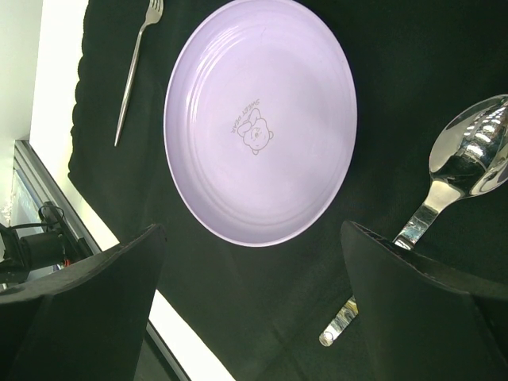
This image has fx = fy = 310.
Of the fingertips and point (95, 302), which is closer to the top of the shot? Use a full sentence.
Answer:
The fingertips are nearer the top of the shot than point (95, 302).
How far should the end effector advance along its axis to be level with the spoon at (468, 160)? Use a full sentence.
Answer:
To be level with the spoon at (468, 160), the gripper must still advance 5.5 cm.
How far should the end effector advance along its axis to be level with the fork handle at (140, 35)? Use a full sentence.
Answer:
To be level with the fork handle at (140, 35), the gripper must still advance 31.3 cm.
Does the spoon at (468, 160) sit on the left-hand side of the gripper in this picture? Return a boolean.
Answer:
False
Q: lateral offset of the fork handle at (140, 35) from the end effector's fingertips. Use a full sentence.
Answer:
Centering the tool tip on the fork handle at (140, 35) calls for a sideways translation of 14.2 cm to the left.
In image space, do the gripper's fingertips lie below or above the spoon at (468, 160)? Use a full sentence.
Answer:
In the photo, the gripper's fingertips are below the spoon at (468, 160).
